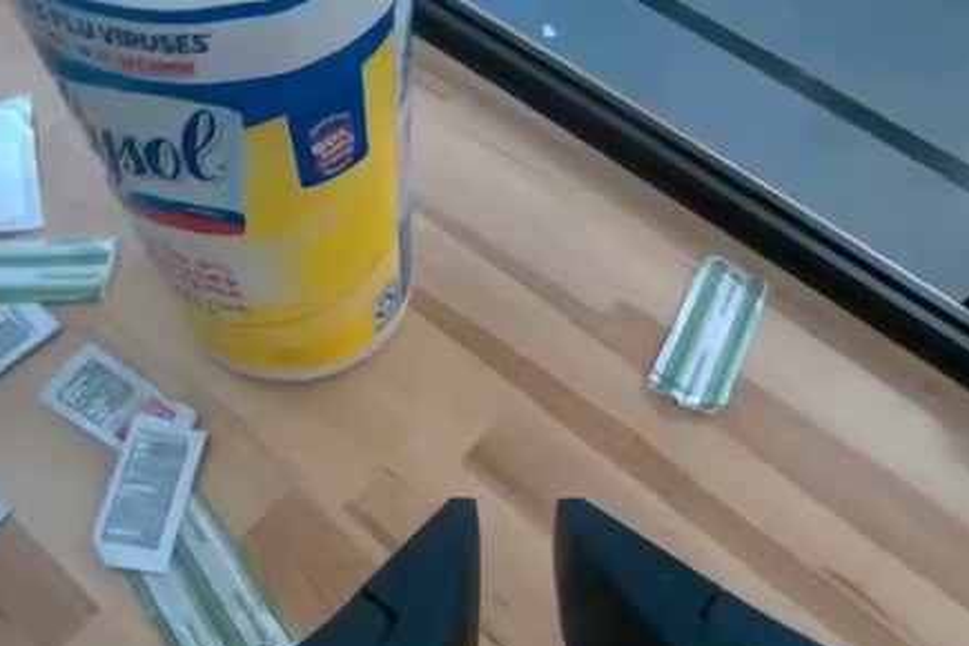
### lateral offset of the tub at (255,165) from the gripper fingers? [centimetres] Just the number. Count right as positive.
-6.8

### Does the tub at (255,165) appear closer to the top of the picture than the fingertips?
yes

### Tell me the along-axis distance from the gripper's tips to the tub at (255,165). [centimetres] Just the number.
11.8

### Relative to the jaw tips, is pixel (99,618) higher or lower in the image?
lower

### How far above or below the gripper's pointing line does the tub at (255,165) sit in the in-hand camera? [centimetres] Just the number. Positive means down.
-4.6

